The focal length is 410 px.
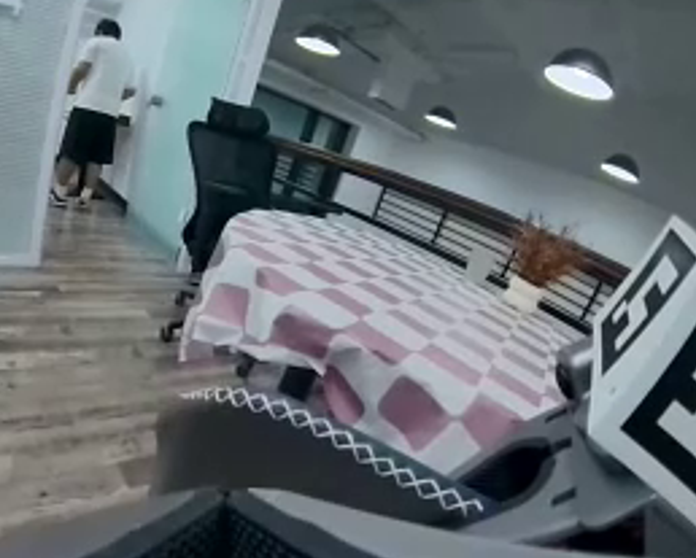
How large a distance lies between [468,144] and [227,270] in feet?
23.086

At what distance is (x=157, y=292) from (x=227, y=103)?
1.063 metres

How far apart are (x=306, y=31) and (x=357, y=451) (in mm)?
5050

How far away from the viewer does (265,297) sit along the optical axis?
58.0 centimetres

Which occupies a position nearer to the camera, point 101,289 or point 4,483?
point 4,483

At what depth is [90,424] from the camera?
1015mm

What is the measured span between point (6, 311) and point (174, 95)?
6.208 feet

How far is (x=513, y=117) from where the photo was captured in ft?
20.625

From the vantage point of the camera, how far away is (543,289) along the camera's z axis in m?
1.140

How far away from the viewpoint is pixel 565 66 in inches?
109.05

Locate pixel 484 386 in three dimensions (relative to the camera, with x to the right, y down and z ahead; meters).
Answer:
(0.182, 0.138, 0.537)

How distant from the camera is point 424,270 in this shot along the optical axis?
43.97 inches

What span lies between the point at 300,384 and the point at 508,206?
21.053 ft

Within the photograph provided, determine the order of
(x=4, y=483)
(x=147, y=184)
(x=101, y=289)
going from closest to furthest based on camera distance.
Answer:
(x=4, y=483), (x=101, y=289), (x=147, y=184)

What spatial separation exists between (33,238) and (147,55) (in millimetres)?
2002

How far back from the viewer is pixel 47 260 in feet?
5.958

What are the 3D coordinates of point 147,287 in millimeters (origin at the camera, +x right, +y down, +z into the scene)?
(-1084, 39, 2026)

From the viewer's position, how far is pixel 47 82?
141.2 cm

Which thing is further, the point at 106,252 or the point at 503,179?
the point at 503,179

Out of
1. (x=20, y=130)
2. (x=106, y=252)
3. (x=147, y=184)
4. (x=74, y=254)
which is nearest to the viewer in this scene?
(x=20, y=130)

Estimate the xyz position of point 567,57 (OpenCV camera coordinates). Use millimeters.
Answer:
(1664, -1570, 2785)

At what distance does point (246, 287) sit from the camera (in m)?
0.621

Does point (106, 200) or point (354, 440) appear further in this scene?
point (106, 200)
